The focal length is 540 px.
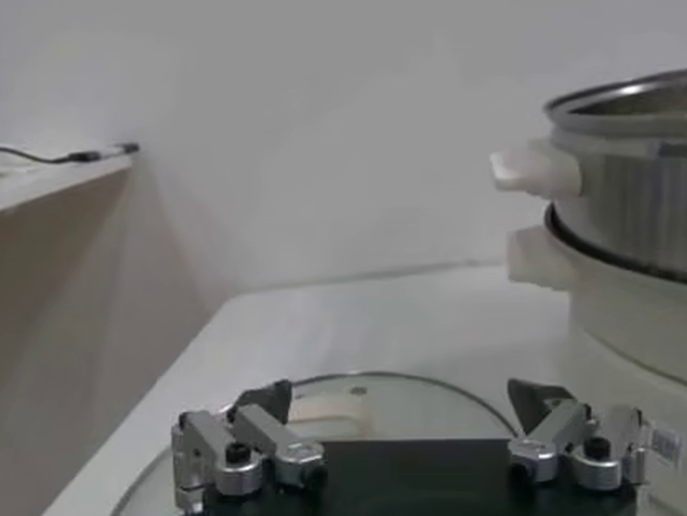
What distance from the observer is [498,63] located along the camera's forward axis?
613 millimetres

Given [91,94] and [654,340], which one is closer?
[654,340]

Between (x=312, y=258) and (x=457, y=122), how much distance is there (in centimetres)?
25.5

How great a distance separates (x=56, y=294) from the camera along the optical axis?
805mm

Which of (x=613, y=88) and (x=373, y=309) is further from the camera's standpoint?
(x=373, y=309)

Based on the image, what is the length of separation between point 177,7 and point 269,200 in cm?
25.1

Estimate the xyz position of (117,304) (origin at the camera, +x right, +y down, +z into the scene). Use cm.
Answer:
(-32.4, 6.7, 79.6)

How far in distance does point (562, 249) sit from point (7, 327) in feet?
2.73

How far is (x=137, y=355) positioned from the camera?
82.1cm

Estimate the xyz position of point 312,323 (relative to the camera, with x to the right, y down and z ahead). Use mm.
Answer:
(-34, 74, 614)

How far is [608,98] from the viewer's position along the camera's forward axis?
39.5 cm

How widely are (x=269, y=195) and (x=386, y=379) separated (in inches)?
13.19

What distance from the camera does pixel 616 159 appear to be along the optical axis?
0.824 feet

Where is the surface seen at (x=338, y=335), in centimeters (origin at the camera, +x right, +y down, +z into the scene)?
(-0.4, 8.2, 57.5)

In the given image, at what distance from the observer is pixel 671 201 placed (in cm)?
23.0

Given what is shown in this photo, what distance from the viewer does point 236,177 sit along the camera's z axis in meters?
0.71

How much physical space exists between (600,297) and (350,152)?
1.431ft

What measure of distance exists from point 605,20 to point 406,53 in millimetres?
222

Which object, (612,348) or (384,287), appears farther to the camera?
(384,287)

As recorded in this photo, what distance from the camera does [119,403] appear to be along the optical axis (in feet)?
2.80

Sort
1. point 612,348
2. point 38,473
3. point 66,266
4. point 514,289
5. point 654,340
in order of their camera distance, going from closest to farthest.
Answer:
1. point 654,340
2. point 612,348
3. point 514,289
4. point 66,266
5. point 38,473

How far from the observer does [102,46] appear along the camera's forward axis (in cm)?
68.3

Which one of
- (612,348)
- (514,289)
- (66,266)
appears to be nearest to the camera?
(612,348)
